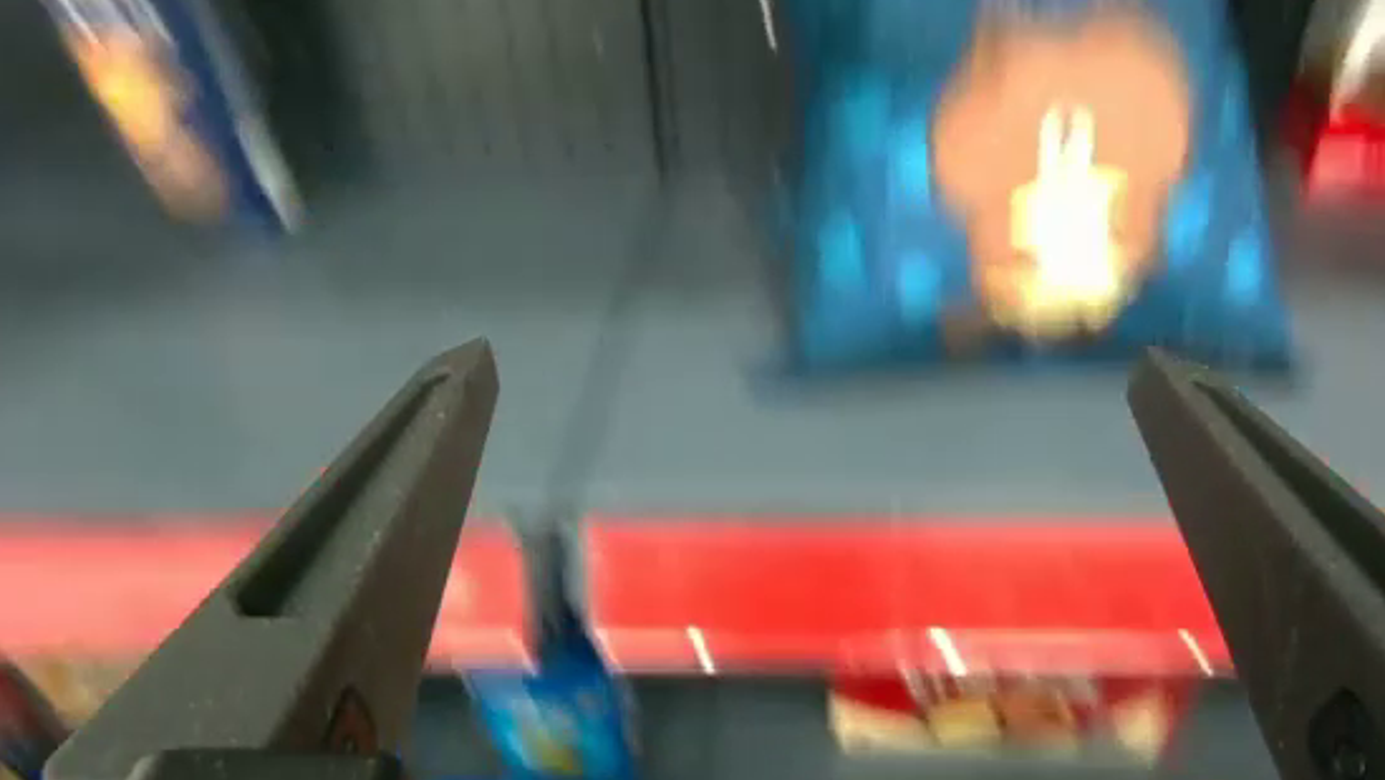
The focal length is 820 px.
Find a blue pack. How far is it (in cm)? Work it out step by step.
Location: (1030, 220)
Endpoints: (804, 155), (1256, 152)
Apparent size = sqrt((1256 - 804)^2 + (155 - 152)^2) = 452 px
True size ≈ 15.9 cm
Distance = focal length * true size / apparent size = 820 * 15.9 / 452 = 28.8 cm
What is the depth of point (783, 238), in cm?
42.8
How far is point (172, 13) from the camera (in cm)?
37.5
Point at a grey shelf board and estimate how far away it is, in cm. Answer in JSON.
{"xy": [732, 443], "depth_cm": 29.1}
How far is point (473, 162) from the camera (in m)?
0.498
